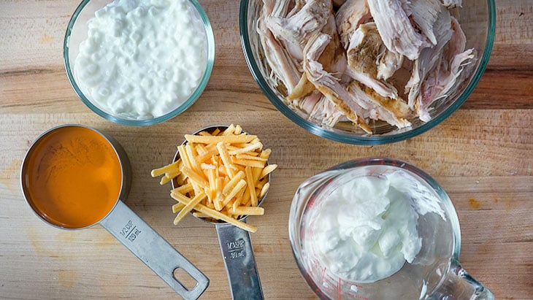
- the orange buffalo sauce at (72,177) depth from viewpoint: 0.53 meters
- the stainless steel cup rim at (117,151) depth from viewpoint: 0.52 meters
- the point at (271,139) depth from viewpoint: 0.54 meters
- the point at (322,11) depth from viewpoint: 0.46 meters
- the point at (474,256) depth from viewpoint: 0.54 meters
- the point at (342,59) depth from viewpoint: 0.47 meters
